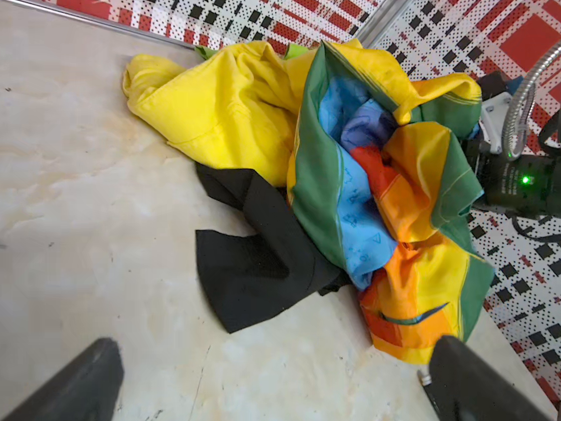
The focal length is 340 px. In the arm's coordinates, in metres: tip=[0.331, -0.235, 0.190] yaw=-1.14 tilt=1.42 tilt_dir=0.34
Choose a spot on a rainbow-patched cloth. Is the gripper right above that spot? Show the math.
Rainbow-patched cloth: at (330, 110)
Going straight down, the gripper lands: below the image
Error right in the image ≈ 0.089 m
Error up in the image ≈ 0.265 m
Image right, in the arm's axes = (cos(yaw), sin(yaw)) = (cos(-1.14), sin(-1.14)) = (0.418, -0.909)
Image up, in the arm's axes = (-sin(yaw), cos(yaw)) = (0.909, 0.418)
Move = error right * image right + error up * image up = 0.089 * (0.418, -0.909) + 0.265 * (0.909, 0.418) = (0.278, 0.030) m
New position = tip + move = (0.331, -0.235) + (0.278, 0.030) = (0.609, -0.205) m
Length of the move = sqrt(0.278^2 + 0.030^2) = 0.280 m
Lined up (within 0.02 m)? 0.280 >= 0.02, so no
